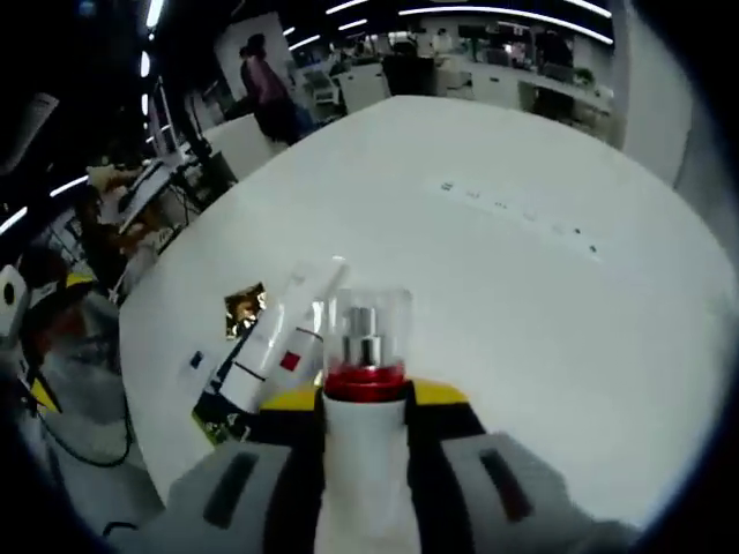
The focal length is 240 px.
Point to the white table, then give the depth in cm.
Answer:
(520, 266), 21.9 cm

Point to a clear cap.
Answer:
[367, 323]

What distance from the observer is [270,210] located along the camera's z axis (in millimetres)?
384

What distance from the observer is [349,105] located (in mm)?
2342

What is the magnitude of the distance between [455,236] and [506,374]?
0.530 feet

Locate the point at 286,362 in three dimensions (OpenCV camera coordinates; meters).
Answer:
(-0.064, 0.070, 0.178)

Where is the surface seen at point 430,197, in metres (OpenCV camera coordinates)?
(0.086, -0.107, 0.312)

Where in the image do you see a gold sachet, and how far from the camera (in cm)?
[244,307], 26.3 cm

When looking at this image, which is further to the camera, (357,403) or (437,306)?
(437,306)

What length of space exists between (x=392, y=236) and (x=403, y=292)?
0.081 m

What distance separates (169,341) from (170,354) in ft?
0.087

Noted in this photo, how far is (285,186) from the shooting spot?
429mm

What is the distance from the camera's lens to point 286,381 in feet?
0.552

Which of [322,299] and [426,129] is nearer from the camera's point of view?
[322,299]

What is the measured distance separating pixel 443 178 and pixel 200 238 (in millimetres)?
468

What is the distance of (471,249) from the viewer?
0.805ft

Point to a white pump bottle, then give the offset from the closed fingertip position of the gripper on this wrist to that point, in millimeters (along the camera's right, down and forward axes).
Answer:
(365,444), offset (-12, 23, -36)

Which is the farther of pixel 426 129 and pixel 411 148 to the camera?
pixel 426 129

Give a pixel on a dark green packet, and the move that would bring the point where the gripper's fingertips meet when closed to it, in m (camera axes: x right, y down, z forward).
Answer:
[214, 418], offset (-0.168, 0.091, 0.051)

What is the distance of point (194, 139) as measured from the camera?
48.6 cm

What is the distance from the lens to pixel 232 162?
5.233 feet

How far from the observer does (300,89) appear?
255.5 centimetres
